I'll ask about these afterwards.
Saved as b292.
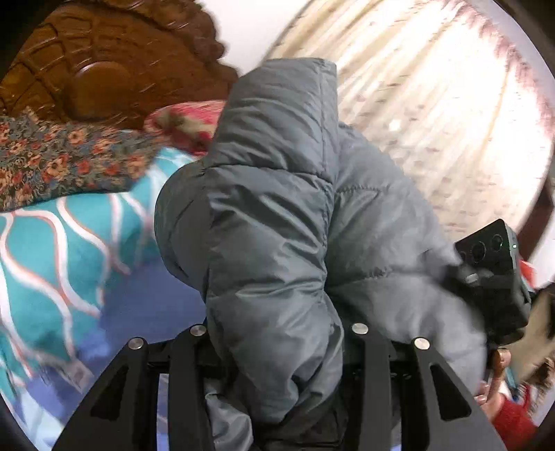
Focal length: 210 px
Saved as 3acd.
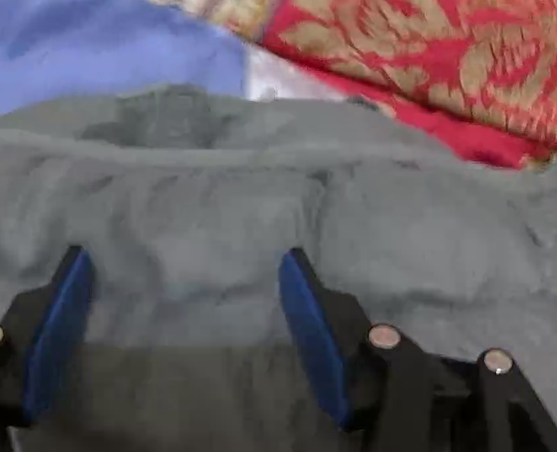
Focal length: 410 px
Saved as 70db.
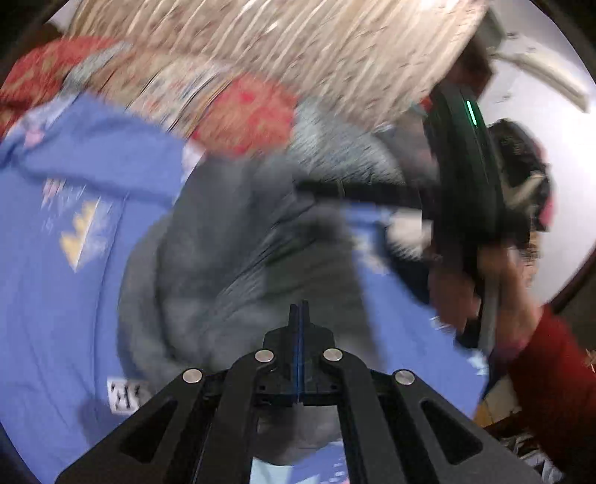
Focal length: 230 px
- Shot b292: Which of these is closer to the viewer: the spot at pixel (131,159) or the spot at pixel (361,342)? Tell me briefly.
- Should be the spot at pixel (361,342).
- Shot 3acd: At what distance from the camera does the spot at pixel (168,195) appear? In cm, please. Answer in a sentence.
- I'd estimate 14.2cm.
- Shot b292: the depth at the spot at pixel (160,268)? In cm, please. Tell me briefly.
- About 29.4cm.
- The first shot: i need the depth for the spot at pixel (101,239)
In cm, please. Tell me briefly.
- 17.7cm or so.
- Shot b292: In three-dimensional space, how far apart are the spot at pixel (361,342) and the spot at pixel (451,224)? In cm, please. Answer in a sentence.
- That's roughly 149.9cm.
